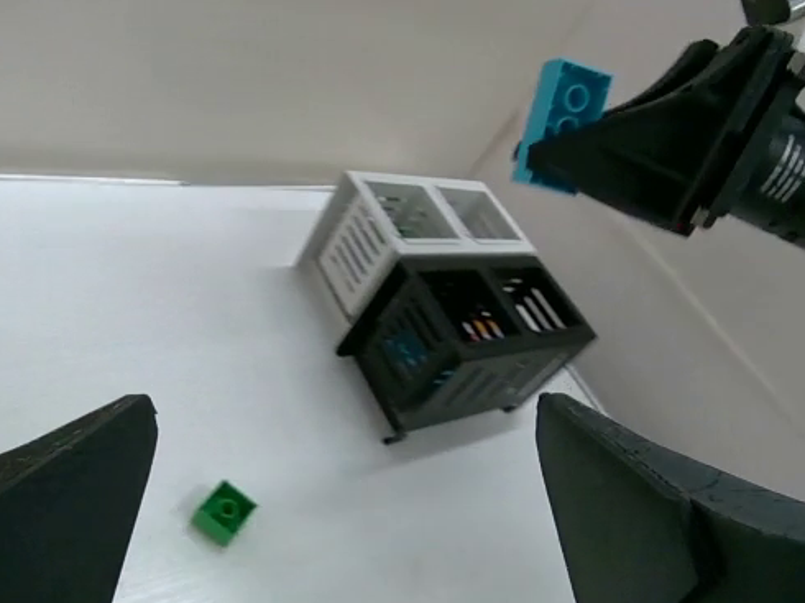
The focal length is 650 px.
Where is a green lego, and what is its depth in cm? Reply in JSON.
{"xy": [227, 508], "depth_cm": 45.4}
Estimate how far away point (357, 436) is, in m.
0.568
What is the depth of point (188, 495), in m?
0.462
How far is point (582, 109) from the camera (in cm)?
32.8
